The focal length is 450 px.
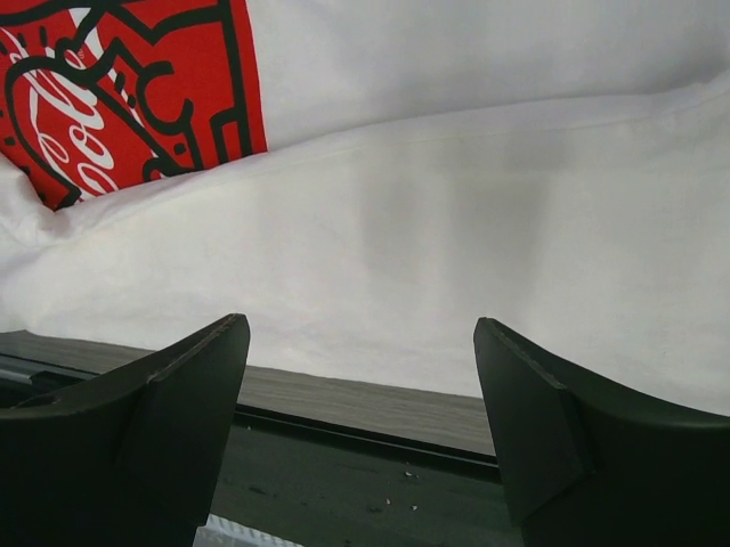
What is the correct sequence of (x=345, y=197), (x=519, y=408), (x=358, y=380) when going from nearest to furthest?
1. (x=519, y=408)
2. (x=345, y=197)
3. (x=358, y=380)

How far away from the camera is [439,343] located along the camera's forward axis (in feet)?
0.792

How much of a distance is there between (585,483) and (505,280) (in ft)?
0.481

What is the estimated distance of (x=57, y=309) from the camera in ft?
1.216

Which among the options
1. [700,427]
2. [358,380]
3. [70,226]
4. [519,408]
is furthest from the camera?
[70,226]

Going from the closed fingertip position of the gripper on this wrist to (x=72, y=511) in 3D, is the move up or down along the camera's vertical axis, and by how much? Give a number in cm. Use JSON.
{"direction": "down", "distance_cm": 1.8}

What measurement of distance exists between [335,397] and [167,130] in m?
0.191

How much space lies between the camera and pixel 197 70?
0.237 m

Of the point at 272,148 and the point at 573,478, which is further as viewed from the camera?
the point at 272,148

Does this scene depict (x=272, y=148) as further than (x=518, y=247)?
Yes

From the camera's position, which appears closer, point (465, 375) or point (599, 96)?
point (599, 96)

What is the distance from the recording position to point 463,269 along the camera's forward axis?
0.221 m

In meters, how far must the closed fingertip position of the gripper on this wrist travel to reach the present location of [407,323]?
0.099

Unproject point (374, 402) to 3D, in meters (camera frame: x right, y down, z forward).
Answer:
(0.005, 0.080, 0.274)

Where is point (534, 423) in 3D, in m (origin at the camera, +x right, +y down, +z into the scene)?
(0.037, 0.033, 0.097)

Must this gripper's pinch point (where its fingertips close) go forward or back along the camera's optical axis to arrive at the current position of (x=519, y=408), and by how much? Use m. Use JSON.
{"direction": "back", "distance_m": 0.043}

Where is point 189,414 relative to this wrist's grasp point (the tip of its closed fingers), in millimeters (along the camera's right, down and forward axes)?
(-38, 14, -47)

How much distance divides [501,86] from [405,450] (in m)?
0.213

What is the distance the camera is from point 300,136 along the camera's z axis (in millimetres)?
229

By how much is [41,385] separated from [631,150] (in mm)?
512

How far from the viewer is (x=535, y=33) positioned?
0.174m

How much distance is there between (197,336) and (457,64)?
0.152 metres

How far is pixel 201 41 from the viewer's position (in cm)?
23.0

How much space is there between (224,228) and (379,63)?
133 mm

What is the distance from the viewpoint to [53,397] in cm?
7.7

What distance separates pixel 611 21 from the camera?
0.164 metres

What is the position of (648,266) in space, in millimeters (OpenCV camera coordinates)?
(120, -3, 188)
